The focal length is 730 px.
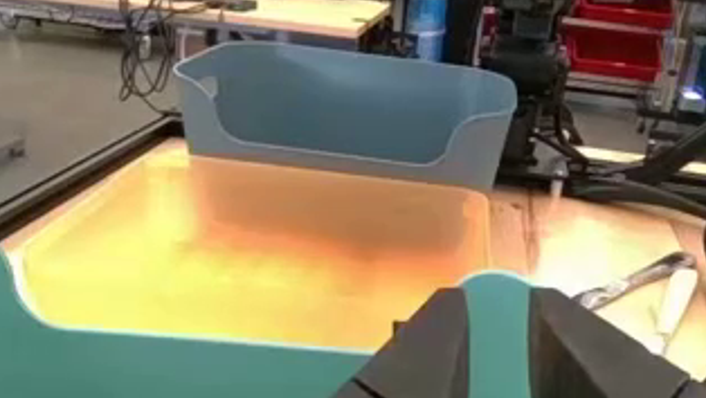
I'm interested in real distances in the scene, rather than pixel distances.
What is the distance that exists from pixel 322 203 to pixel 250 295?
0.091m

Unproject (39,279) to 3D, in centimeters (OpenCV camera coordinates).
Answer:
(-16.7, 4.3, 41.0)

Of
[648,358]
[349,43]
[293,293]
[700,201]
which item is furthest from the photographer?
[349,43]

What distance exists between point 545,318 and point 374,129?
61.2cm

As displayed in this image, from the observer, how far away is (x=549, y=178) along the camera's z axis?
724 millimetres

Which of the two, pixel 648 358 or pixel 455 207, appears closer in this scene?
pixel 648 358

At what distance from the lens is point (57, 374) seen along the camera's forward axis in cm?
32.5

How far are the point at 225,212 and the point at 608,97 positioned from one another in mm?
3573

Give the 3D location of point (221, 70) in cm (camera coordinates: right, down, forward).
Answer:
(-11.4, -11.4, 66.3)

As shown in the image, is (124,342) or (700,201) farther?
(700,201)

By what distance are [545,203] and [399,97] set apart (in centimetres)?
17.4

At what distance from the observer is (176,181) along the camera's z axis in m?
0.559

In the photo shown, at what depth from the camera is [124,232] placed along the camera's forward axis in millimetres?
520

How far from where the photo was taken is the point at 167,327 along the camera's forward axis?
45.8cm

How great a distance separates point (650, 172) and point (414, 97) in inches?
10.20

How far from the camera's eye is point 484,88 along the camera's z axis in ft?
2.175

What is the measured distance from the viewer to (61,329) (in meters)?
0.323

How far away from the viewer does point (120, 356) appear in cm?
32.2

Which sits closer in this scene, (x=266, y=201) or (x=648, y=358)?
(x=648, y=358)

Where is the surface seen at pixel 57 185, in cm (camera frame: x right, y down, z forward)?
(-23.3, -1.1, 60.9)

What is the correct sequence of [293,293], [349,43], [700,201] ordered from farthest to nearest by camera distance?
[349,43], [700,201], [293,293]

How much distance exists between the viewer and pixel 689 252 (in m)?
0.601

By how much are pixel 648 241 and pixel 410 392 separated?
2.024 ft
